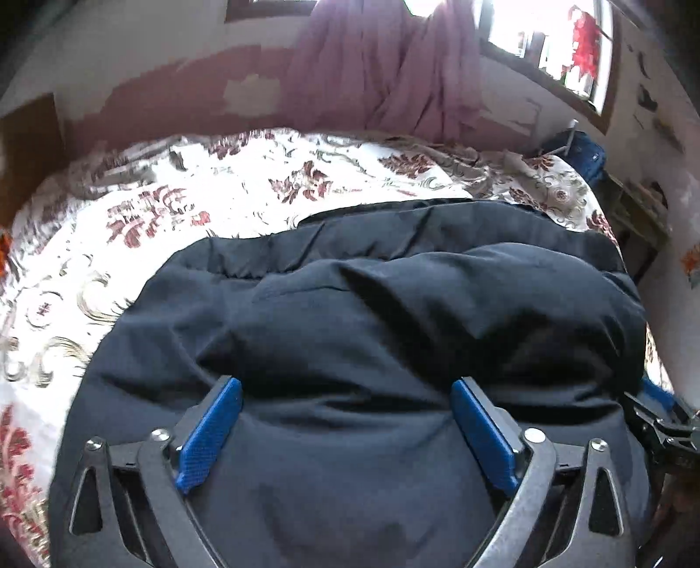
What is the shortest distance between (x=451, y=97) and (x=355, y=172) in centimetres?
54.5

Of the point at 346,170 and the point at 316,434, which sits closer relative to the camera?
the point at 316,434

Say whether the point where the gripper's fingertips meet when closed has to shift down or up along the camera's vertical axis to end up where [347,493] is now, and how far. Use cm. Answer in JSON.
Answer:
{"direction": "down", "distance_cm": 3.2}

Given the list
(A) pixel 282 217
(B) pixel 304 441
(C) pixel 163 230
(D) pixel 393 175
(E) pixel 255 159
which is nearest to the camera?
(B) pixel 304 441

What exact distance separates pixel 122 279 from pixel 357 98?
835 mm

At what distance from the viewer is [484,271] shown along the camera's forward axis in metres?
0.114

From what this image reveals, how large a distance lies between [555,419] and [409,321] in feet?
0.309

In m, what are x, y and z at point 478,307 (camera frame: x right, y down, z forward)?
(0.059, 0.002, 0.111)

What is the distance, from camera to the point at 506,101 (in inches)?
26.98

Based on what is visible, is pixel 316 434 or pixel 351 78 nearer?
pixel 316 434

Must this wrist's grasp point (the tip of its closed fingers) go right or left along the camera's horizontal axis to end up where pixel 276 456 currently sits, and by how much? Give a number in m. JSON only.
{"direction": "left", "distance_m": 0.026}

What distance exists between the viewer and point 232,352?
0.119 m

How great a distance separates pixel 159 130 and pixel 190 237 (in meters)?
0.870

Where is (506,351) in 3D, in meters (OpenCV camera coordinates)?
(0.075, 0.022, 0.109)

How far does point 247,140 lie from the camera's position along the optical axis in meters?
0.531

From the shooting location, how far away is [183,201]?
0.308 metres

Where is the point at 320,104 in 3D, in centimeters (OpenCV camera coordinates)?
(-8.1, -64.7, 69.6)

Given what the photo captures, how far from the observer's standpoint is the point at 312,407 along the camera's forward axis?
108 mm

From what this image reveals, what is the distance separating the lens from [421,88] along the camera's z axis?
0.644 m

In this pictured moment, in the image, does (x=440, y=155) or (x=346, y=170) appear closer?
(x=346, y=170)

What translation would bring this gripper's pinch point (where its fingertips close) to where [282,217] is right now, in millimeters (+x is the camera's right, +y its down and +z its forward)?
(-93, -161, 245)

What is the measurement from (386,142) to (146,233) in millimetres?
694

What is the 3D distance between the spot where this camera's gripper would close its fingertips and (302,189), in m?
0.386

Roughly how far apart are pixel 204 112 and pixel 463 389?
1.071 m

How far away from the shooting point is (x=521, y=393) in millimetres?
106

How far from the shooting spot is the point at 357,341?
0.378 ft

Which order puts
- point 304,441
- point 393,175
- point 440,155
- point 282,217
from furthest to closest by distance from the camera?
point 440,155 → point 393,175 → point 282,217 → point 304,441
